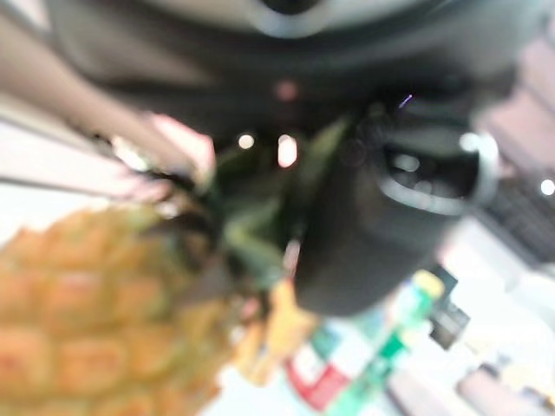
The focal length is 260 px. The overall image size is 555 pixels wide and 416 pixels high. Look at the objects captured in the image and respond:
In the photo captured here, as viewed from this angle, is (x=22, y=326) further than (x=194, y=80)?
Yes

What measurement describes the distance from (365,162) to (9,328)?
13.0cm

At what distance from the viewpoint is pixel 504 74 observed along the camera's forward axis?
0.161 ft

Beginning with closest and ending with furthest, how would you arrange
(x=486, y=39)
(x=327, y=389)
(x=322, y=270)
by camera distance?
(x=486, y=39) < (x=322, y=270) < (x=327, y=389)

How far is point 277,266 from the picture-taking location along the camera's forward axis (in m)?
0.098

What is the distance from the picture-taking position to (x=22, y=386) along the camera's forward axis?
0.085m

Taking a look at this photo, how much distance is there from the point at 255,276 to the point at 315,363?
0.601 ft

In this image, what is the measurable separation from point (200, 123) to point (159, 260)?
59mm

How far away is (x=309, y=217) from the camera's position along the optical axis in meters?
0.082

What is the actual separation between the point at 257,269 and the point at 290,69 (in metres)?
0.071

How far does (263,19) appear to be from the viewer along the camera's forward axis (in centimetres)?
4.2

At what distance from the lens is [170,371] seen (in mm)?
101

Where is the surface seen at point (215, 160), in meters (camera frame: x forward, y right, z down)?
(0.093, -0.027, -0.020)

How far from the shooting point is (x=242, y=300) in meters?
0.102

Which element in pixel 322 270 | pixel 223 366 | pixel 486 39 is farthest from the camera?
pixel 223 366

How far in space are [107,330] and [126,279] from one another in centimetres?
2.0

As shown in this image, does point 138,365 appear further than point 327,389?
No

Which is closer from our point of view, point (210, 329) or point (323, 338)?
point (210, 329)

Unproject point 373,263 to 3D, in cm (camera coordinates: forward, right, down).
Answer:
(6.6, 2.1, 1.2)

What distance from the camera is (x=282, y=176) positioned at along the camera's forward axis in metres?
0.088

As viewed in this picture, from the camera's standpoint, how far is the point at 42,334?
0.094 metres

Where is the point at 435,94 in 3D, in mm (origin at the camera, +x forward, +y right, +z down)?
(53, 30, -25)
